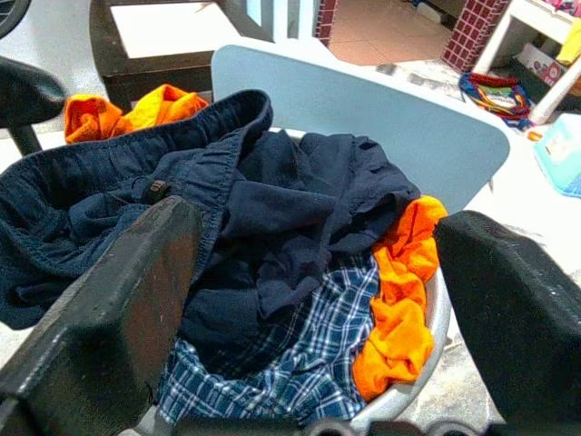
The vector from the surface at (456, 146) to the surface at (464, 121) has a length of 3.1 cm.
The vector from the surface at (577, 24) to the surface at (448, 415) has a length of 153.1 cm.
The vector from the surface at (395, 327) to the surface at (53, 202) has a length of 28.6 cm.
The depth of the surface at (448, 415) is 81.3 cm.
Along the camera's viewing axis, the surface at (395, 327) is 30.3 cm out.
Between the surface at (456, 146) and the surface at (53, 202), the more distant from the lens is the surface at (456, 146).
